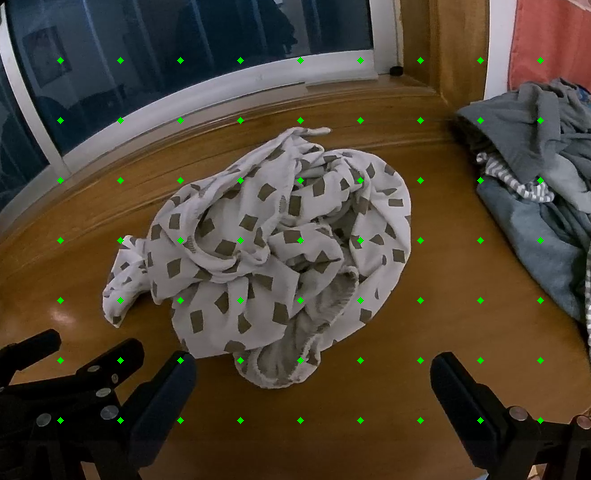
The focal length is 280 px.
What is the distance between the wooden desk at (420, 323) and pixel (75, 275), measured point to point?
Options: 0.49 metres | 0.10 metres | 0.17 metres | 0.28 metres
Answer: 0.49 metres
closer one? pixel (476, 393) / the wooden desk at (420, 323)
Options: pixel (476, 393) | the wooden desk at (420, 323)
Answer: pixel (476, 393)
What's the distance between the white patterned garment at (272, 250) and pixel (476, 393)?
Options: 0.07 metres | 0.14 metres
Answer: 0.14 metres
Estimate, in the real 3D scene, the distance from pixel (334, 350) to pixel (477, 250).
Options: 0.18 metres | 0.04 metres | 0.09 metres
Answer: 0.18 metres
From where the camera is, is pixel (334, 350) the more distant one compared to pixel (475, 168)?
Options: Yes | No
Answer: No
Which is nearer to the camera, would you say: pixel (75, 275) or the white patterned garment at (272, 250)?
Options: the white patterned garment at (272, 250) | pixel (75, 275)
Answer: the white patterned garment at (272, 250)
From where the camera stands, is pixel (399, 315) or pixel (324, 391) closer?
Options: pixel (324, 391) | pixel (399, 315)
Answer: pixel (324, 391)
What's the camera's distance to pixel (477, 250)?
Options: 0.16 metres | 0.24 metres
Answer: 0.24 metres
